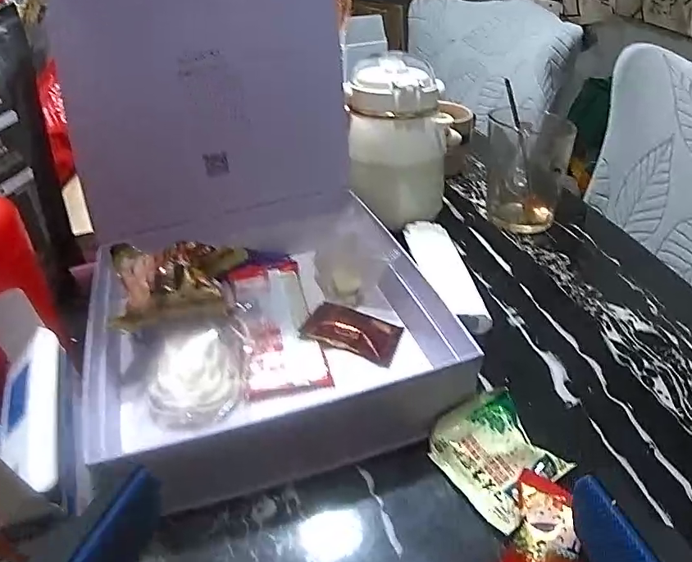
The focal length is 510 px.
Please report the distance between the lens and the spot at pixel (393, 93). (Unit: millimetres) 400 mm
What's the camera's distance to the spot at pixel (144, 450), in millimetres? 221 mm
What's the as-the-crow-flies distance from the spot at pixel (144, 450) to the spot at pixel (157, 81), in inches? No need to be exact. 11 in
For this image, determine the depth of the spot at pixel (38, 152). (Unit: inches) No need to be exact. 13 in
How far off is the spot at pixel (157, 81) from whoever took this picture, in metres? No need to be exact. 0.34 m
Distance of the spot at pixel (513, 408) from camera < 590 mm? yes
